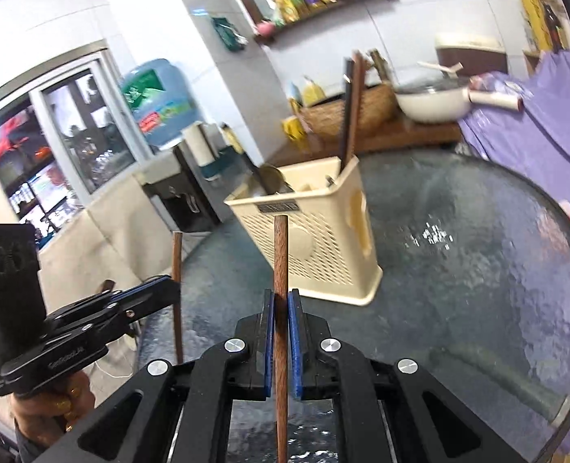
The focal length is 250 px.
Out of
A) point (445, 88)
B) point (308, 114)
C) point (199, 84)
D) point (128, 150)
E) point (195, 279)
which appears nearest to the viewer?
point (195, 279)

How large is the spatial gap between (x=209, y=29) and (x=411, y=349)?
1.25 meters

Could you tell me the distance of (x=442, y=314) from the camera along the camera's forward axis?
8.52 inches

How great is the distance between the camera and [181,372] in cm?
6.7

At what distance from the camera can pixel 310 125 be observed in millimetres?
889

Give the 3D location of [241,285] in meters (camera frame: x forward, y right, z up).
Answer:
(0.409, -0.072, -0.090)

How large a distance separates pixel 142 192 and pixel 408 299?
1219mm

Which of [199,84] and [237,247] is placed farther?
[199,84]

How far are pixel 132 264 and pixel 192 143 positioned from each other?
0.63 m

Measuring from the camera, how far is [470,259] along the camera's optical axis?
0.25m

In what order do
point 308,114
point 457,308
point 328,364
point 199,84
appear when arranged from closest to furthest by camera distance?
point 328,364 < point 457,308 < point 308,114 < point 199,84

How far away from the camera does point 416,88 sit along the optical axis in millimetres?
612

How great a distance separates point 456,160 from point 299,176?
0.40 meters

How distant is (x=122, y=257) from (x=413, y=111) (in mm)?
1307

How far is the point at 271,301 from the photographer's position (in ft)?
0.36

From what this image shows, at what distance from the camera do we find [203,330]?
351 millimetres

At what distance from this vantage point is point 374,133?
2.510 ft

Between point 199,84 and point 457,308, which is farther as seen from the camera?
point 199,84

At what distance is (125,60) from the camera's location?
36.38 inches

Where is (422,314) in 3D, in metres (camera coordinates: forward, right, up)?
(0.230, 0.148, -0.089)

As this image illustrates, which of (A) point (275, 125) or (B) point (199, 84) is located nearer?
(B) point (199, 84)

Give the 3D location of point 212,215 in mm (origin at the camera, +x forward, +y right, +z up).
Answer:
(1055, -314, 69)

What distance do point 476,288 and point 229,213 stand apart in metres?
1.03
